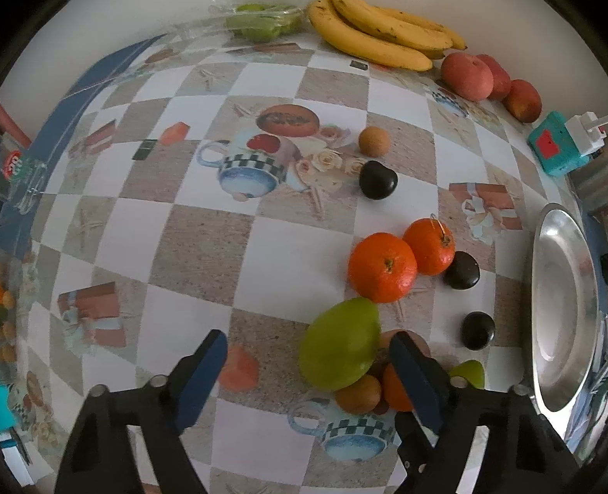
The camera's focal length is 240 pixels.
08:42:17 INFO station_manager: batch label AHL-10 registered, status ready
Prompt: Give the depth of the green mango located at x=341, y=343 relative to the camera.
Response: 10.4 cm

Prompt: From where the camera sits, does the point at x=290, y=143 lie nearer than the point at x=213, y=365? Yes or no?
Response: no

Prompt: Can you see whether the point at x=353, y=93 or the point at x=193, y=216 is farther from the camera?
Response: the point at x=353, y=93

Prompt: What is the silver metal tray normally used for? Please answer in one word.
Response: Serving

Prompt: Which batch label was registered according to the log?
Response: AHL-10

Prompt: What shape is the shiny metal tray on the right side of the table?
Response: Oval

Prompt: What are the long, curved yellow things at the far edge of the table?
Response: Bananas

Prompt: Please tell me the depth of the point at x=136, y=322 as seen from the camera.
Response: 13.4 cm

